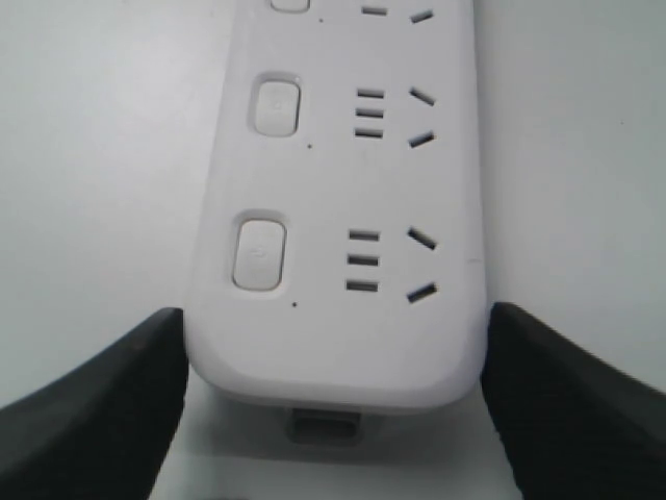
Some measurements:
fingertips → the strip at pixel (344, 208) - 0.04 metres
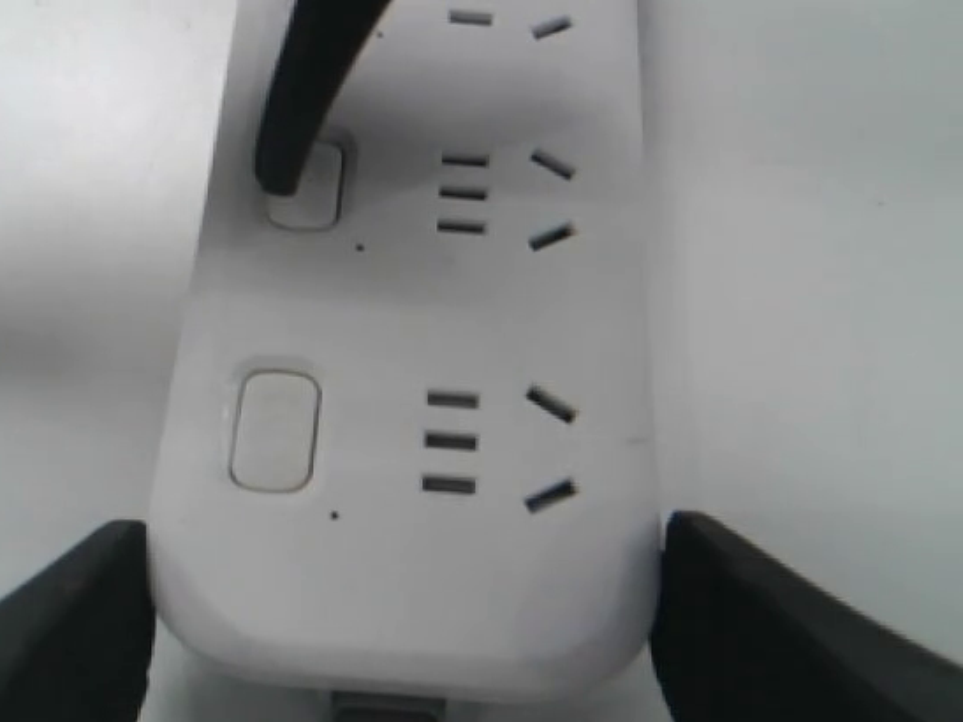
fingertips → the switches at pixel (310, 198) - 0.06 metres
